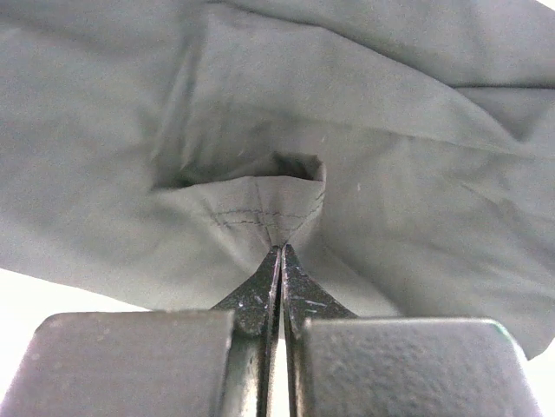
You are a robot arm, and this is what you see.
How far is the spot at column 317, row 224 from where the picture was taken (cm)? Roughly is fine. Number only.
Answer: 21
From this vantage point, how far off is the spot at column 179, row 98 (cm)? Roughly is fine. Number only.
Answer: 17
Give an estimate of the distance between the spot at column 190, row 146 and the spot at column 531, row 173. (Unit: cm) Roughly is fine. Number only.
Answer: 21
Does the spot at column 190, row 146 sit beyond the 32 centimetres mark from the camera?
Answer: nope
